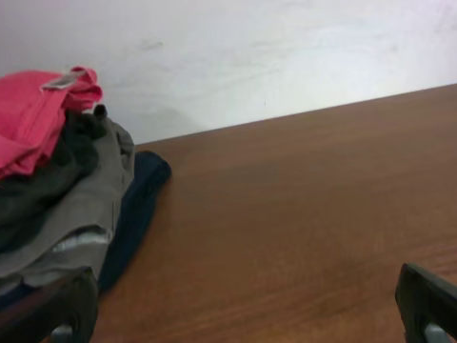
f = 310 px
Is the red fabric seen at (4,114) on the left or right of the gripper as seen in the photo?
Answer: left
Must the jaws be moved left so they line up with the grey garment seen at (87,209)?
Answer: yes
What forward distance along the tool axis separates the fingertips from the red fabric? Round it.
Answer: 22 cm
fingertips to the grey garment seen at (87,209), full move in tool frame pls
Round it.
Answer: left by 16 cm, down by 9 cm, forward by 18 cm
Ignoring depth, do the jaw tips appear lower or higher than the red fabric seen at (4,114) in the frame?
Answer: lower
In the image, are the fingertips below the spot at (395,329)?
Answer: no
